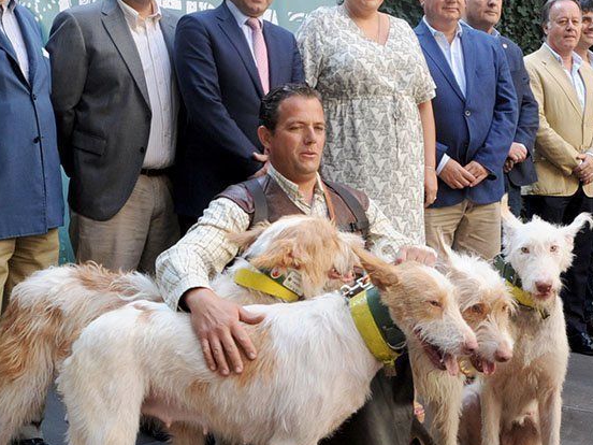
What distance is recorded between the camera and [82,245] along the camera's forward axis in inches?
137

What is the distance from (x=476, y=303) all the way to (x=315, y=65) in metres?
1.76

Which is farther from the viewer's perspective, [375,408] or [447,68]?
[447,68]

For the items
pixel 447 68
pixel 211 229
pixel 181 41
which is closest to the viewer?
pixel 211 229

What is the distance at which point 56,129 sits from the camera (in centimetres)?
334

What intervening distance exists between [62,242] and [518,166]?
2.76 m

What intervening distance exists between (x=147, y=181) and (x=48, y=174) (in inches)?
17.7

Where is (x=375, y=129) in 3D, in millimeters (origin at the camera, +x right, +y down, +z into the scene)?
(332, -392, 3707)

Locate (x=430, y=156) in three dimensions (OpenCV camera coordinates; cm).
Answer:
(62, -31, 410)

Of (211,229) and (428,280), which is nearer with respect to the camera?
(428,280)

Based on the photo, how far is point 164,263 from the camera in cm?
246

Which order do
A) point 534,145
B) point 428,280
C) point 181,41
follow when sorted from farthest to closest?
point 534,145, point 181,41, point 428,280

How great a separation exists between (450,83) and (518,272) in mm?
1543

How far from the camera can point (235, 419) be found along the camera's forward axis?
228cm

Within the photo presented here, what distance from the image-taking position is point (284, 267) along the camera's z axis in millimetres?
2367

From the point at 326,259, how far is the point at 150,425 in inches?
58.7

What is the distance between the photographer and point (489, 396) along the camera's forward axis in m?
2.98

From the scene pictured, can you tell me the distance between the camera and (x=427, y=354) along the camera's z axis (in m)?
2.18

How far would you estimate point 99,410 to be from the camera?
7.28ft

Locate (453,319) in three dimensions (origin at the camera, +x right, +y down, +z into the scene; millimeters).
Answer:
(374, 231, 2116)

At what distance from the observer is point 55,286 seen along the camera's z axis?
271cm

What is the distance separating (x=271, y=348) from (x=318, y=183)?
735 millimetres

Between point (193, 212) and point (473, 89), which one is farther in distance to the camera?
point (473, 89)
